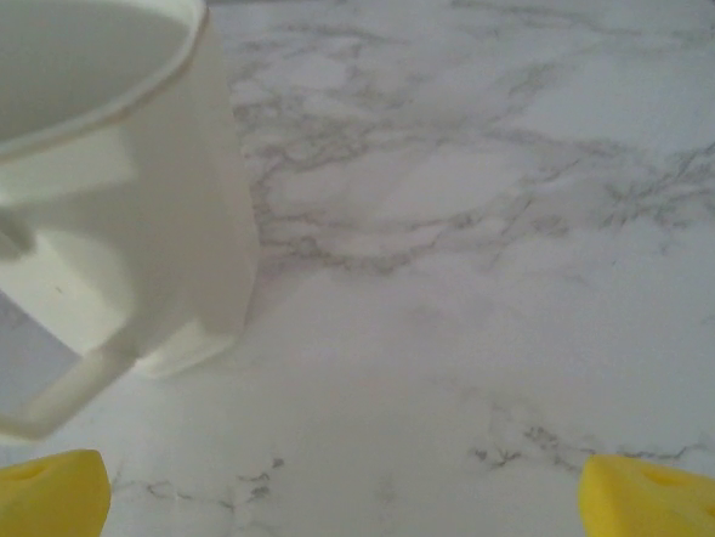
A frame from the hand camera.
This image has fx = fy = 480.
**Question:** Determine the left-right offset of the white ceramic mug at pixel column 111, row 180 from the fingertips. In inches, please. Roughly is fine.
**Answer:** left 2 in

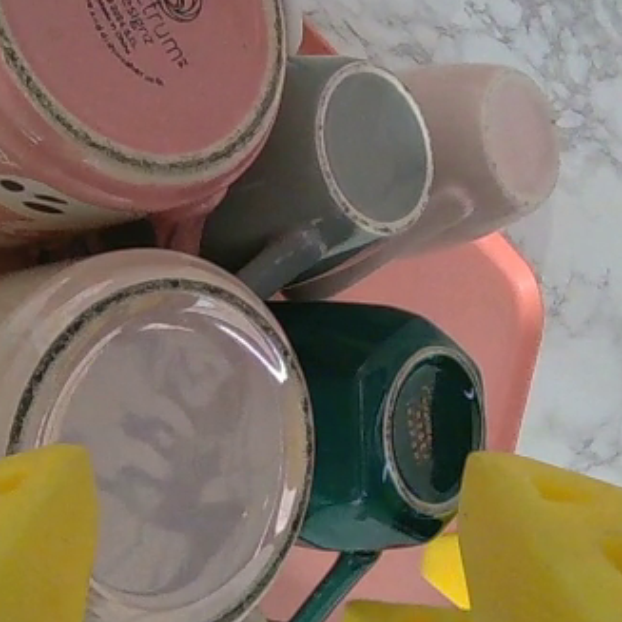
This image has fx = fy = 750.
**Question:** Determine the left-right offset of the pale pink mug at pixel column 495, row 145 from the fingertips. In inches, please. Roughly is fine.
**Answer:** right 3 in

